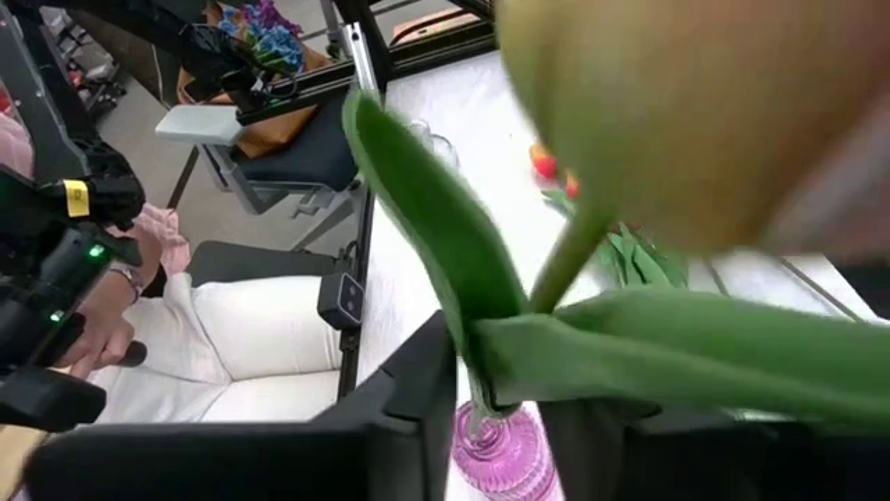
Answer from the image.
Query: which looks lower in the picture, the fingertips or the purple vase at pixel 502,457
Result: The purple vase at pixel 502,457.
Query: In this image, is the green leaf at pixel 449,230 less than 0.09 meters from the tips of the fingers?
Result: Yep.
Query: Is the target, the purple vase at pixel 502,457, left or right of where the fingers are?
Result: Right.
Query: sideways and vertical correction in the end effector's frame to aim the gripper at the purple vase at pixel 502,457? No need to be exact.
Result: Right by 2 centimeters, down by 15 centimeters.
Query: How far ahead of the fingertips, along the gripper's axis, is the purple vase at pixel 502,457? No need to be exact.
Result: 11 centimeters.
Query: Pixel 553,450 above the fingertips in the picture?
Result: Nope.
